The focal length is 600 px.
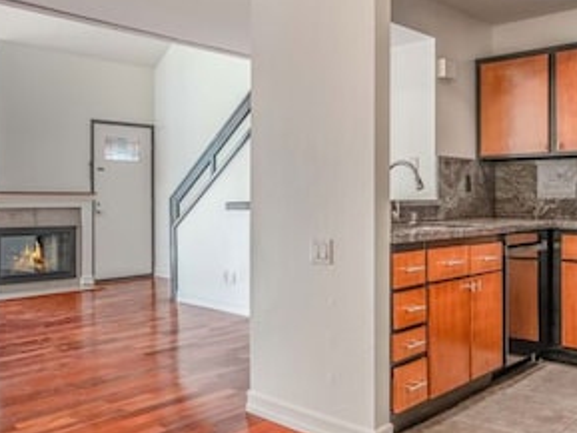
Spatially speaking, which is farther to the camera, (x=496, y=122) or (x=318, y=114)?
(x=496, y=122)

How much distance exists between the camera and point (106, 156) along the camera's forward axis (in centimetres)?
766

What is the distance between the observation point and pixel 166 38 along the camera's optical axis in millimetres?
4035

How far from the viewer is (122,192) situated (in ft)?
25.6

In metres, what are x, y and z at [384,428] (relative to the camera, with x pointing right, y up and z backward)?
(0.41, -0.93, -2.71)

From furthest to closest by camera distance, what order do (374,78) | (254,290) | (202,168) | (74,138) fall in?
(74,138), (202,168), (254,290), (374,78)

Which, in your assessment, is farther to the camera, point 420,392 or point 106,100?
point 106,100

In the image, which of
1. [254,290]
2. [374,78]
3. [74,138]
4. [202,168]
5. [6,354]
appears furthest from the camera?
[74,138]

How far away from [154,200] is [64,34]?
2.48 metres

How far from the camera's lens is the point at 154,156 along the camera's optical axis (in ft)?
26.8

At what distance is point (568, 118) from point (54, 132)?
5.51m

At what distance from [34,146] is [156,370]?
13.4ft

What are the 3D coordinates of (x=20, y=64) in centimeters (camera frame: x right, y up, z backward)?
(-307, 174, -668)

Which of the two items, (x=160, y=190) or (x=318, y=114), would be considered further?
(x=160, y=190)

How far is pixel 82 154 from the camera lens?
288 inches

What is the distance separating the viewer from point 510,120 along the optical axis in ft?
14.7

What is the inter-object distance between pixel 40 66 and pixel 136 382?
472 centimetres

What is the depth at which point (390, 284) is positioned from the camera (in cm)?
276

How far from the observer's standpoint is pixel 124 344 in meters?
4.51

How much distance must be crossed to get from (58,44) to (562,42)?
211 inches

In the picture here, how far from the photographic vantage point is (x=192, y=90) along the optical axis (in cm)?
755

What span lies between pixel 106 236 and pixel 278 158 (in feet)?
17.1

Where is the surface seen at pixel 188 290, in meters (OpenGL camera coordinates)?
(-1.04, -0.75, -6.17)
